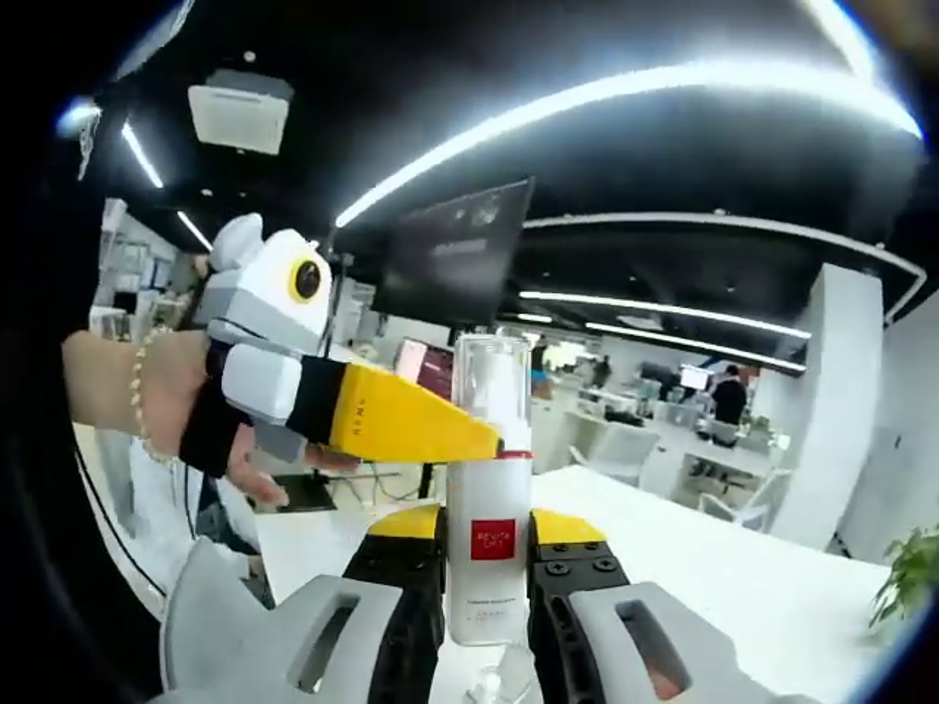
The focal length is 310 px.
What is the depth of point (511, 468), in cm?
10.1
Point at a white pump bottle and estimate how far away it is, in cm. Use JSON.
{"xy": [489, 550], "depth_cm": 9.4}
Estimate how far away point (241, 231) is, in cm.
11.4
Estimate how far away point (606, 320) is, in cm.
570.1
